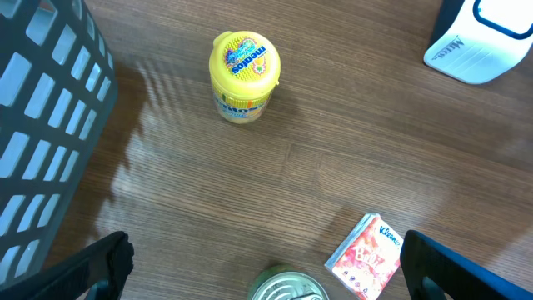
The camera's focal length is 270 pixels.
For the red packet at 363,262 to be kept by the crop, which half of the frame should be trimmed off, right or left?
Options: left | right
left
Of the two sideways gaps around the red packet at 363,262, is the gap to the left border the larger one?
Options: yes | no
yes
